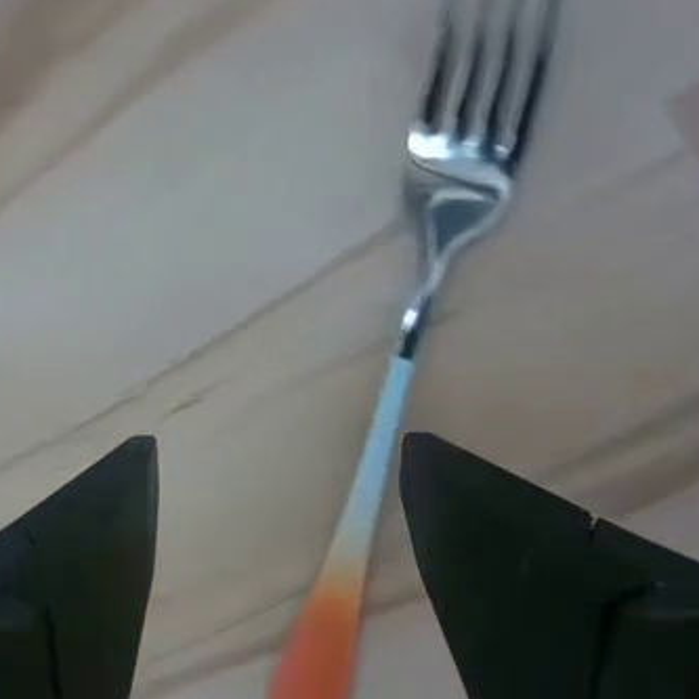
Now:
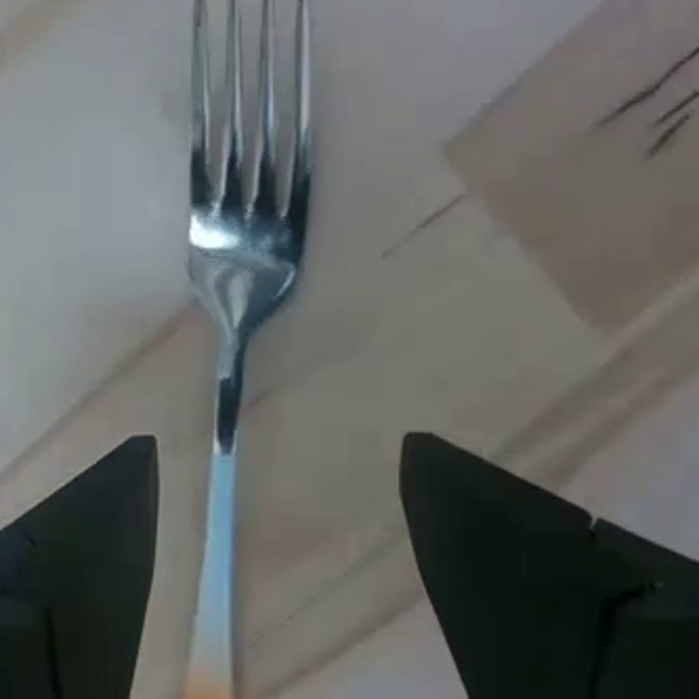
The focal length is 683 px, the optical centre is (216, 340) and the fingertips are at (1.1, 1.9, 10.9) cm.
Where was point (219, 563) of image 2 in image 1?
[377, 457]
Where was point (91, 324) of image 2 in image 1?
[307, 230]
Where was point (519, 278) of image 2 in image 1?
out of view
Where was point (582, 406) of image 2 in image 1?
out of view
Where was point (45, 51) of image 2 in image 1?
out of view
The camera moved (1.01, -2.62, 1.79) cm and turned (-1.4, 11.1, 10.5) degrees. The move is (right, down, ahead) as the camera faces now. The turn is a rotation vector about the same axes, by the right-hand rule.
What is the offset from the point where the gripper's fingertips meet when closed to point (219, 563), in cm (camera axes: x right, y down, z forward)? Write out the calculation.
Match in image 1: (377, 457)
Lens distortion: small
Corrected for the turn = (377, 457) rotated by (1.4, -11.1, -10.5) degrees = (259, 418)
Shift in y = 418 − 563 = -145 px
Pixels from centre = 418 − 340 = 78 px
Depth = (focal length × move down − pixels from centre × move ahead) ÷ shift = (683 × (-2.62) − 78 × 1.79) ÷ (-145) = (-1789.46 − 139.62) ÷ (-145) = -1929.08 ÷ (-145) = 13.3 cm
Right of the camera = (x − centre x) × depth ÷ focal length = (219 − 216) × 13.3 ÷ 683 = 0.1 cm
Down from the camera = (y − centre y) × depth ÷ focal length = (563 − 340) × 13.3 ÷ 683 = 4.3 cm
Offset = (right, down, depth) − fingertips = (0.1, 4.3, 13.3) − (1.1, 1.9, 10.9) = (-1.0, 2.4, 2.4) cm
Is that point where the fingertips would close? no
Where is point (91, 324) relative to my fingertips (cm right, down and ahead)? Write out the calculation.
Match in image 1: (307, 230)
Lens distortion: small
Corrected for the turn = (307, 230) rotated by (1.4, -11.1, -10.5) degrees = (152, 211)
Shift in y = 211 − 324 = -113 px
Pixels from centre = 211 − 340 = -129 px
Depth = (focal length × move down − pixels from centre × move ahead) ÷ shift = (683 × (-2.62) − (-129) × 1.79) ÷ (-113) = (-1789.46 − (-230.91)) ÷ (-113) = -1558.55 ÷ (-113) = 13.8 cm
Right of the camera = (x − centre x) × depth ÷ focal length = (91 − 216) × 13.8 ÷ 683 = -2.5 cm
Down from the camera = (y − centre y) × depth ÷ focal length = (324 − 340) × 13.8 ÷ 683 = -0.3 cm
Offset = (right, down, depth) − fingertips = (-2.5, -0.3, 13.8) − (1.1, 1.9, 10.9) = (-3.6, -2.2, 2.9) cm
Is that point where the fingertips would close? no
